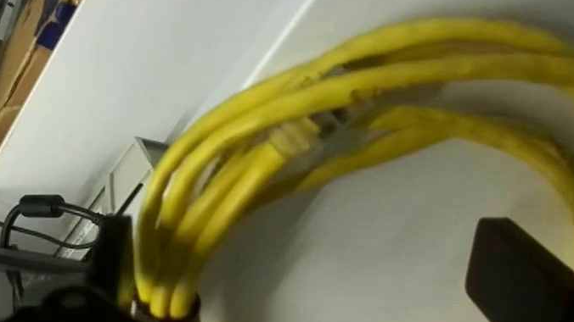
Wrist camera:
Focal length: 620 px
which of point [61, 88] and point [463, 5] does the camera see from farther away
I'd go with point [61, 88].

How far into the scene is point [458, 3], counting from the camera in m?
0.176 m from the camera.

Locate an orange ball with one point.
This photo doesn't show any orange ball.

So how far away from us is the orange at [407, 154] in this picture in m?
The camera can't see the orange from here.

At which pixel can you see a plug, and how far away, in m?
[295, 137], 0.153 m

